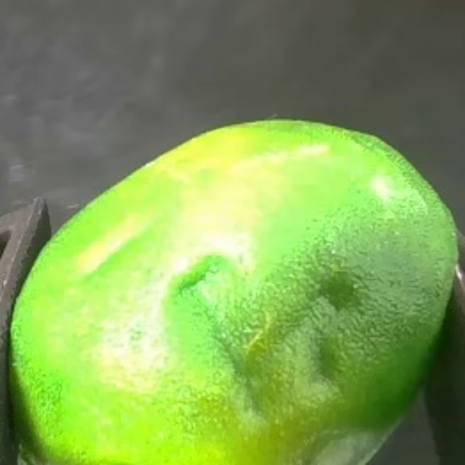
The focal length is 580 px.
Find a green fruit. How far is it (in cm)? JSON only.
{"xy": [231, 304], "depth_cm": 7.8}
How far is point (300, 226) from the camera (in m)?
0.081
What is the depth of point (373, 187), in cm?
8.7
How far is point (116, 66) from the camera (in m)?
0.178
